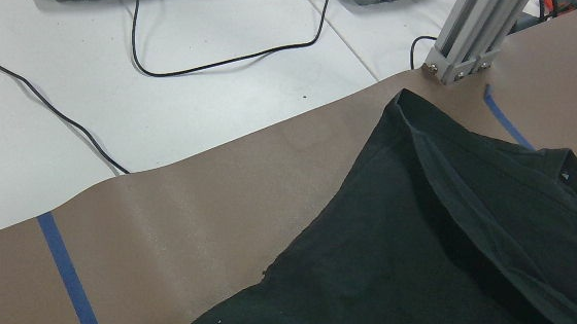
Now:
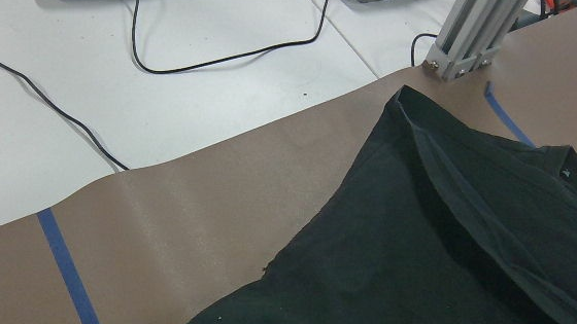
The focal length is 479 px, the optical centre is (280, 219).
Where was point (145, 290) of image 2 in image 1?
[145, 294]
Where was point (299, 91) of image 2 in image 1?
[298, 93]
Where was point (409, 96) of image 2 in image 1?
[408, 99]
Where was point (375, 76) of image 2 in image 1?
[375, 79]
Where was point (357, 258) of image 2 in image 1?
[356, 261]
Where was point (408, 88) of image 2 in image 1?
[407, 91]
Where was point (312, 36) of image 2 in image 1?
[312, 38]
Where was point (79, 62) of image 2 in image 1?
[79, 65]
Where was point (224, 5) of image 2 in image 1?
[223, 8]
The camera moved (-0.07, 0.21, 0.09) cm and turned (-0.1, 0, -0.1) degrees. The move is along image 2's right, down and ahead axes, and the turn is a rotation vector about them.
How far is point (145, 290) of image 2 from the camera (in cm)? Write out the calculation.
Match in image 1: (145, 294)
Lens distortion: small
Corrected for the turn = (145, 294) rotated by (0.1, 0, 0.1) degrees = (145, 293)
Parallax in y = 293 - 290 = 3 px, too small to triangulate
Depth ≈ 33.1 cm
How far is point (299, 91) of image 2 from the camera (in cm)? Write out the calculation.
Match in image 1: (298, 93)
Lens distortion: small
Corrected for the turn = (298, 93) rotated by (0.1, 0, 0.1) degrees = (298, 92)
Parallax in x = 298 - 299 = -1 px, too small to triangulate
Depth ≈ 57.6 cm
